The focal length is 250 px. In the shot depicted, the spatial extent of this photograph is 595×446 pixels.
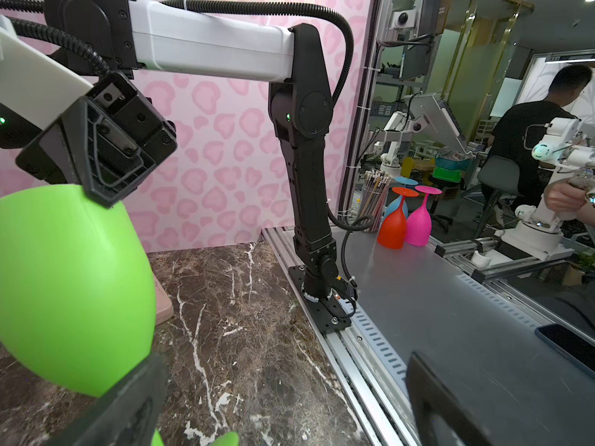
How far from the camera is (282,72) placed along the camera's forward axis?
309 millimetres

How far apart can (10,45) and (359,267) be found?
68.5 cm

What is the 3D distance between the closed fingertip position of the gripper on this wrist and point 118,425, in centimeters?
5.3

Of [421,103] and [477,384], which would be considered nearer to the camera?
[477,384]

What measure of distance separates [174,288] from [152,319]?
1.368 ft

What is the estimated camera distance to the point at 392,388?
415 millimetres

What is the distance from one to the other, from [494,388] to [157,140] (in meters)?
0.606

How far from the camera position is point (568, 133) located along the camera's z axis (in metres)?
0.717

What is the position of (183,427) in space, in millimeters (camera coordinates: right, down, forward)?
(-152, 254, 324)

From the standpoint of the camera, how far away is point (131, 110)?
199 mm

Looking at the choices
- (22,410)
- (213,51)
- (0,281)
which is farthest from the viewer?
(22,410)

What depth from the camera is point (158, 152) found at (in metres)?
0.213

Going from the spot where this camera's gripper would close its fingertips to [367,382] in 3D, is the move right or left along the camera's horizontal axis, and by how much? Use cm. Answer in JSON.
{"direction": "right", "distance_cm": 12.1}

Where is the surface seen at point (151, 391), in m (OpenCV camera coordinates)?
(-0.048, 0.052, 0.080)

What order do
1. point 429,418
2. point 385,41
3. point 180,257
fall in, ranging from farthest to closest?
point 385,41 > point 180,257 > point 429,418

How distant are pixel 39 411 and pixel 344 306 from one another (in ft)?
1.668

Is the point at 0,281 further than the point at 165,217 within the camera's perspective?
No

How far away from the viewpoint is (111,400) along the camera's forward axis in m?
0.065

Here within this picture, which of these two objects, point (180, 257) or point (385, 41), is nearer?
point (180, 257)

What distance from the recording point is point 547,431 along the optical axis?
0.393 meters

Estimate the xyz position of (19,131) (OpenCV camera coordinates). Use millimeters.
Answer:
(-262, -80, 220)

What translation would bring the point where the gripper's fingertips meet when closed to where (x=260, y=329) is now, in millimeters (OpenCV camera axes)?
(-68, 141, 382)

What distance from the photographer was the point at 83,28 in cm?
20.4

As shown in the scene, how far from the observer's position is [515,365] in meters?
0.489

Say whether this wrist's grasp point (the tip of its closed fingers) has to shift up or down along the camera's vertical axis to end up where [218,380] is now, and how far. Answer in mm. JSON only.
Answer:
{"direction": "down", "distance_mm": 179}

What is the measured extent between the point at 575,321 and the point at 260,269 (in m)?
0.809

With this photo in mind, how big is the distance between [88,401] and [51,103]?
36.7 cm
